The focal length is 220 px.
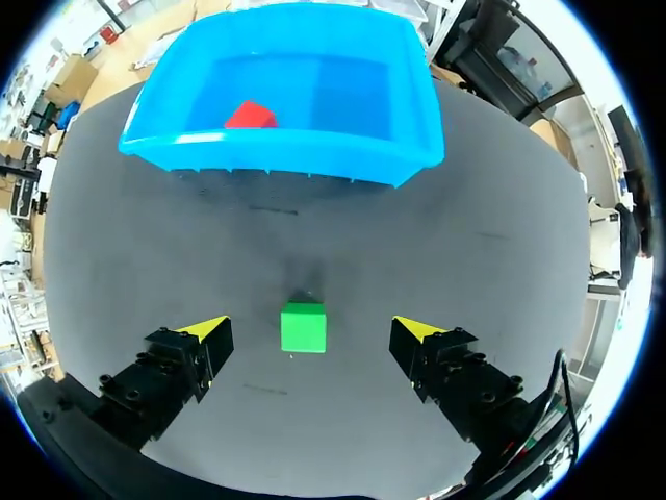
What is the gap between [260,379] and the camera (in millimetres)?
162

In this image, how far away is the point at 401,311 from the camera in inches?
6.54

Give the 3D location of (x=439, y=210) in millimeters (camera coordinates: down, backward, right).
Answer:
(-28, -171, 103)

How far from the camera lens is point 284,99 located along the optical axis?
0.17 meters

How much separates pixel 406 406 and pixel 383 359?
70mm

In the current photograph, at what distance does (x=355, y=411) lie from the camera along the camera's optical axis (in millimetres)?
161

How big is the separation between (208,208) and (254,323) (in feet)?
0.34

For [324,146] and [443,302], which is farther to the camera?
[443,302]

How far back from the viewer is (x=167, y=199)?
0.17m

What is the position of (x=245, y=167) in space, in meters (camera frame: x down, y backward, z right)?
(-0.061, -0.162, -0.060)

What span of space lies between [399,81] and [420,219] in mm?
126

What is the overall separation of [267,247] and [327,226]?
48 millimetres

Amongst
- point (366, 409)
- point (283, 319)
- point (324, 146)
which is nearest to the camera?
point (324, 146)

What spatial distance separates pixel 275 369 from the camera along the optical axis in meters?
0.16

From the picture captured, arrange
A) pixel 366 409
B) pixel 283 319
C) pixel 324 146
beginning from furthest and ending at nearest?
pixel 366 409 > pixel 283 319 > pixel 324 146

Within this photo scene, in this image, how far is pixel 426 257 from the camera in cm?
16.8

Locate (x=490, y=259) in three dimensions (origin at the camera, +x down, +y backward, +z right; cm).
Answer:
(1.6, -16.9, 16.7)

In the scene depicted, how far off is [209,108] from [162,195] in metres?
0.10

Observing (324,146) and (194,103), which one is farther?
(194,103)

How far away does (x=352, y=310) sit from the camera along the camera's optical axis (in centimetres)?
16.6

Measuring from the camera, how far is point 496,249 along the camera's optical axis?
17.0cm

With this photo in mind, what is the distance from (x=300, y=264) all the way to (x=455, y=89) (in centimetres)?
26.9

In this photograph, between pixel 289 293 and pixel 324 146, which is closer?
pixel 324 146
